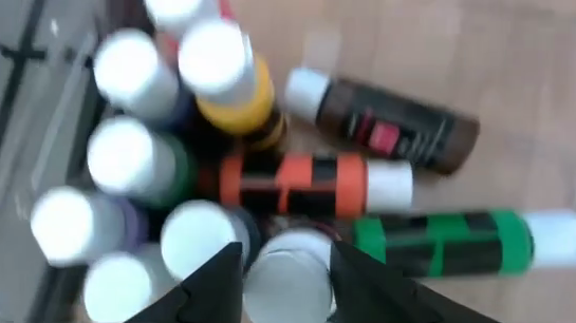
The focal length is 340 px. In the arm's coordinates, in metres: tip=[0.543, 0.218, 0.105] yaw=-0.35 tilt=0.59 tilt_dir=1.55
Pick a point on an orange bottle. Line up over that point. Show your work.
Orange bottle: at (309, 182)
Spot straight below the gripper: (284, 252)
Offset right in the picture ≈ 0.006 m
Offset up in the picture ≈ 0.032 m
Picture right, in the arm's axes = (cos(yaw), sin(yaw)) = (cos(-0.35), sin(-0.35)) = (0.939, -0.343)
Picture up, in the arm's axes = (-sin(yaw), cos(yaw)) = (0.343, 0.939)
Move = offset right × picture right + offset up × picture up = 0.006 × (0.939, -0.343) + 0.032 × (0.343, 0.939) = (0.017, 0.028) m
New position = tip + move = (0.543, 0.218) + (0.017, 0.028) = (0.560, 0.246) m
Distance to move = √(0.017² + 0.028²) = 0.033 m
Lined up before the move (within 0.02 m)? 0.033 ≥ 0.02, so no
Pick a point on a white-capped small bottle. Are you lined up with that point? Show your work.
White-capped small bottle: at (284, 287)
Spot straight below the gripper: (284, 252)
Offset right in the picture ≈ 0.001 m
Offset up in the picture ≈ -0.010 m
Picture right, in the arm's axes = (cos(yaw), sin(yaw)) = (cos(-0.35), sin(-0.35)) = (0.939, -0.343)
Picture up, in the arm's axes = (-sin(yaw), cos(yaw)) = (0.343, 0.939)
Move = offset right × picture right + offset up × picture up = 0.001 × (0.939, -0.343) + (-0.010) × (0.343, 0.939) = (-0.002, -0.010) m
New position = tip + move = (0.543, 0.218) + (-0.002, -0.010) = (0.541, 0.208) m
Distance to move = √((-0.002)² + (-0.010)²) = 0.010 m
Lined up (within 0.02 m)? 0.010 < 0.02, so yes
